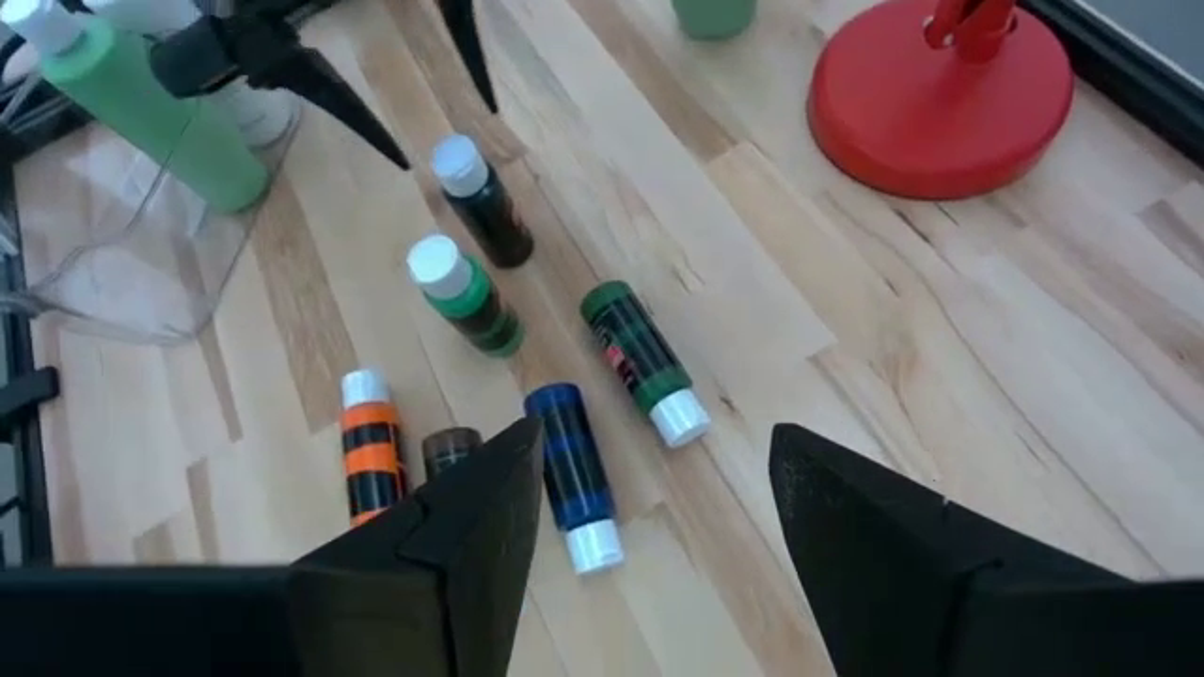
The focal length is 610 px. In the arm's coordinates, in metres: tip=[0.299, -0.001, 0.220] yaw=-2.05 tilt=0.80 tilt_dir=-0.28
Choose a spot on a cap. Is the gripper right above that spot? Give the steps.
Cap: at (680, 414)
Going straight down, the gripper lands at: (713, 556)
Offset right in the image ≈ -0.012 m
Offset up in the image ≈ 0.068 m
Image right, in the arm's axes = (cos(yaw), sin(yaw)) = (cos(-2.05), sin(-2.05)) = (-0.461, -0.887)
Image up, in the arm's axes = (-sin(yaw), cos(yaw)) = (0.887, -0.461)
Move = offset right × image right + offset up × image up = -0.012 × (-0.461, -0.887) + 0.068 × (0.887, -0.461) = (0.066, -0.021) m
Target = tip + move = (0.299, -0.001) + (0.066, -0.021) = (0.365, -0.022) m
Length of the move = √(0.066² + (-0.021)²) = 0.069 m
Lined up (within 0.02 m)? 0.069 ≥ 0.02, so no
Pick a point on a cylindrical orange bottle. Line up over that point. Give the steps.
Cylindrical orange bottle: at (373, 467)
Going straight down, the gripper lands at: (713, 556)
Offset right in the image ≈ -0.184 m
Offset up in the image ≈ 0.045 m
Image right, in the arm's axes = (cos(yaw), sin(yaw)) = (cos(-2.05), sin(-2.05)) = (-0.461, -0.887)
Image up, in the arm's axes = (-sin(yaw), cos(yaw)) = (0.887, -0.461)
Move = offset right × image right + offset up × image up = -0.184 × (-0.461, -0.887) + 0.045 × (0.887, -0.461) = (0.125, 0.142) m
Target = tip + move = (0.299, -0.001) + (0.125, 0.142) = (0.424, 0.141) m
Length of the move = √(0.125² + 0.142²) = 0.189 m
Lined up before the move (within 0.02 m)? 0.189 ≥ 0.02, so no
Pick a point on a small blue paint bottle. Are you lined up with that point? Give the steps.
Small blue paint bottle: at (574, 482)
Going straight down, the gripper lands at: (713, 556)
Offset right in the image ≈ -0.067 m
Offset up in the image ≈ 0.034 m
Image right, in the arm's axes = (cos(yaw), sin(yaw)) = (cos(-2.05), sin(-2.05)) = (-0.461, -0.887)
Image up, in the arm's axes = (-sin(yaw), cos(yaw)) = (0.887, -0.461)
Move = offset right × image right + offset up × image up = -0.067 × (-0.461, -0.887) + 0.034 × (0.887, -0.461) = (0.061, 0.044) m
Target = tip + move = (0.299, -0.001) + (0.061, 0.044) = (0.360, 0.043) m
Length of the move = √(0.061² + 0.044²) = 0.075 m
Lined up (within 0.02 m)? 0.075 ≥ 0.02, so no
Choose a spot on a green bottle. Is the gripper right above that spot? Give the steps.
Green bottle: at (95, 64)
Going straight down, the gripper lands at: (713, 556)
Offset right in the image ≈ -0.335 m
Offset up in the image ≈ 0.263 m
Image right, in the arm's axes = (cos(yaw), sin(yaw)) = (cos(-2.05), sin(-2.05)) = (-0.461, -0.887)
Image up, in the arm's axes = (-sin(yaw), cos(yaw)) = (0.887, -0.461)
Move = offset right × image right + offset up × image up = -0.335 × (-0.461, -0.887) + 0.263 × (0.887, -0.461) = (0.388, 0.176) m
Target = tip + move = (0.299, -0.001) + (0.388, 0.176) = (0.687, 0.175) m
Length of the move = √(0.388² + 0.176²) = 0.426 m
Lined up (within 0.02 m)? 0.426 ≥ 0.02, so no
